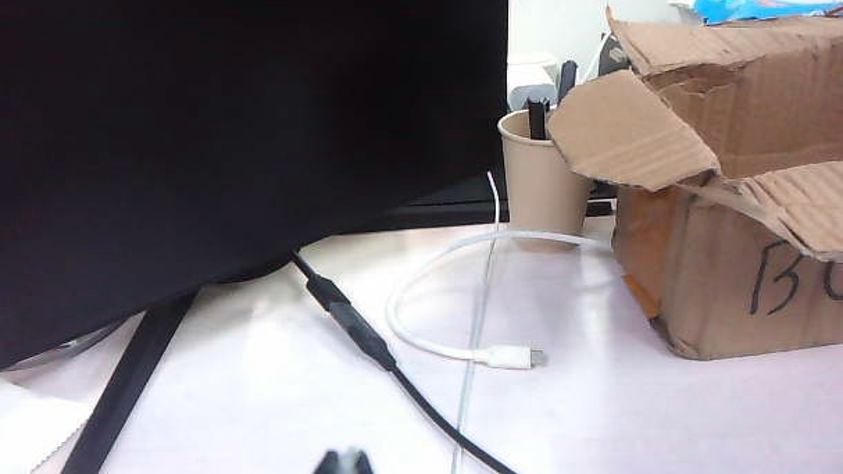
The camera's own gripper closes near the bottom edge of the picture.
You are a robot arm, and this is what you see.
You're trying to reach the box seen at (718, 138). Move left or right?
right
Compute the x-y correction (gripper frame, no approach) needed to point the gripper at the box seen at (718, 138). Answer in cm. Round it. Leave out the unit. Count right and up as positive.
[20, -7]
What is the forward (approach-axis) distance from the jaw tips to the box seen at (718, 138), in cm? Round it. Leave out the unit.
30
